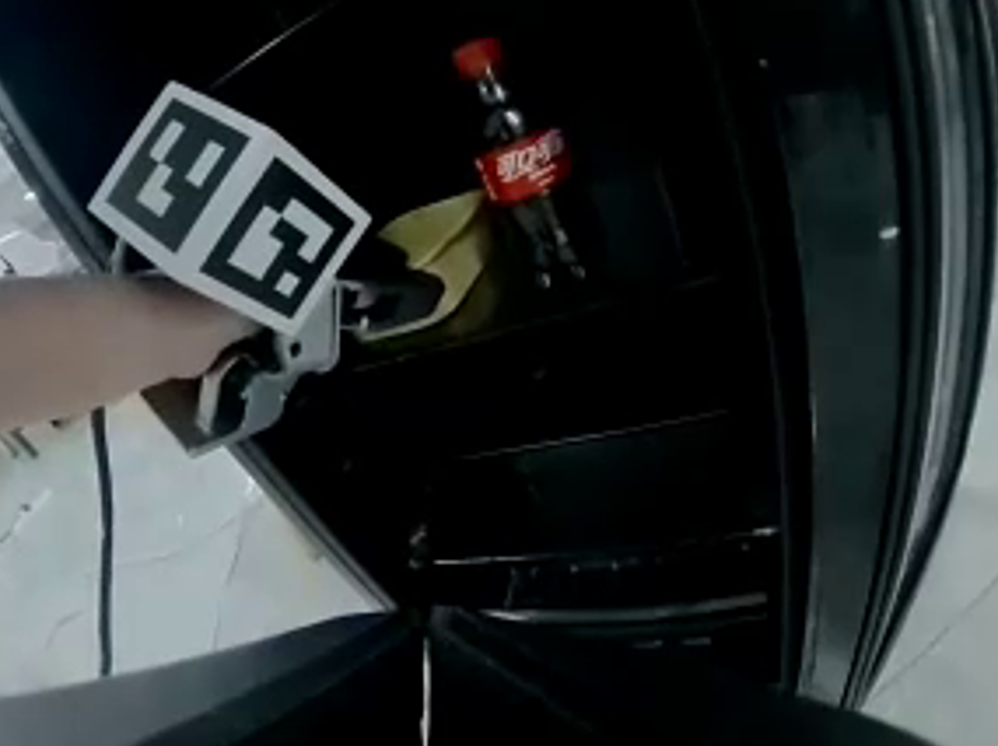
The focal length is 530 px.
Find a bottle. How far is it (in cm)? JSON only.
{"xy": [520, 166], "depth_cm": 28.2}
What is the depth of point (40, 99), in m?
0.24
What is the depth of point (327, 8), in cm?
22.6
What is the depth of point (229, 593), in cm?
86.4
